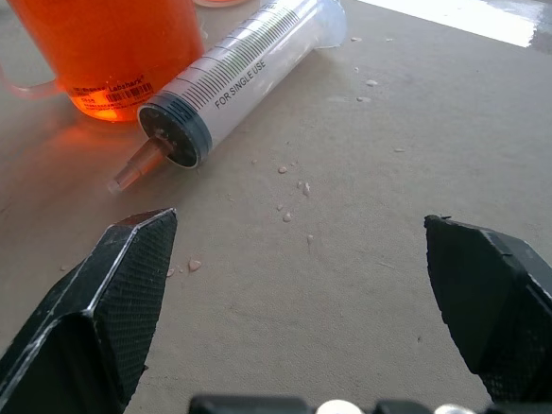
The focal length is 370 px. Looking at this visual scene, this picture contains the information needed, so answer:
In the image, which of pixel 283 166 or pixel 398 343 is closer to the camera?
pixel 398 343

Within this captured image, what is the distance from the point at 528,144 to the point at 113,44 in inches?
8.66

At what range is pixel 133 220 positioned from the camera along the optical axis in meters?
0.09

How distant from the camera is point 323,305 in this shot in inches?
6.13

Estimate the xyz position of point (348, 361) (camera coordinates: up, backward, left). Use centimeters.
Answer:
(-5.9, -14.2, -2.7)

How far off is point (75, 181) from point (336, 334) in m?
0.16

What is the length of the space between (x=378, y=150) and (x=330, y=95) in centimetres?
5.5

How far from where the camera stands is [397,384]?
136 mm

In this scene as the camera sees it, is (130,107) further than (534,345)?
Yes

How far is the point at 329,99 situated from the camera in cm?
23.3

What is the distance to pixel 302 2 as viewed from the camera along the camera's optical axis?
0.23m

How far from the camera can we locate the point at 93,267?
66 mm

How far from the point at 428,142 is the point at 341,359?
0.12 metres

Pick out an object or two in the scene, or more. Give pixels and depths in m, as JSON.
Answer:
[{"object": "syringe", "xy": [241, 72], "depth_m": 0.202}]

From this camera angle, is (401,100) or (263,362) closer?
(263,362)

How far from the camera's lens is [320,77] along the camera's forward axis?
24.8cm

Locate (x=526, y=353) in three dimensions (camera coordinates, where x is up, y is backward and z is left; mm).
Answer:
(-25, -66, -43)

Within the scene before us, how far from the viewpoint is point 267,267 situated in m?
0.17
